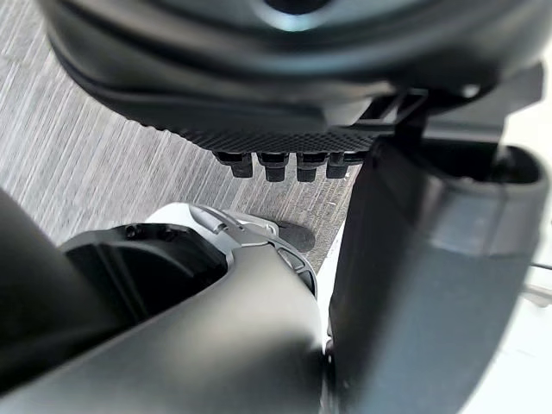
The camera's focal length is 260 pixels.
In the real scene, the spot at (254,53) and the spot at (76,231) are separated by 27.2 in, point to point.
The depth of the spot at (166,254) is 3.4 in.
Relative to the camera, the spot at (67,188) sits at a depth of 21.5 in.
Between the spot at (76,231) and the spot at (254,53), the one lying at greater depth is the spot at (76,231).
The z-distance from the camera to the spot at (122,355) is 1.6 in.
